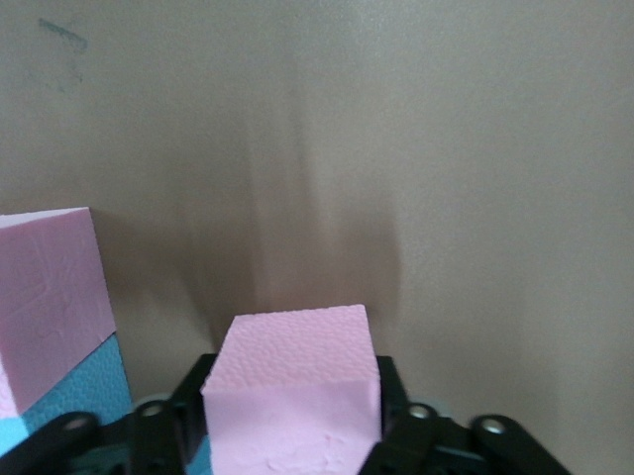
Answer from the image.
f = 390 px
Distance of the spot at <65, 384> relative to the spot at <602, 217>? Measure in cm.
=> 23.2 cm
depth from camera for the spot at <250, 231>
Measure in cm.
=> 16.9 cm
Is the spot at <508, 457> farther from the camera than the spot at <432, 161>, or is it the other way around?
=> the spot at <432, 161>
Work out how far the spot at <462, 56> is from the camera's viewpoint. Measure in cm.
=> 15.3 cm
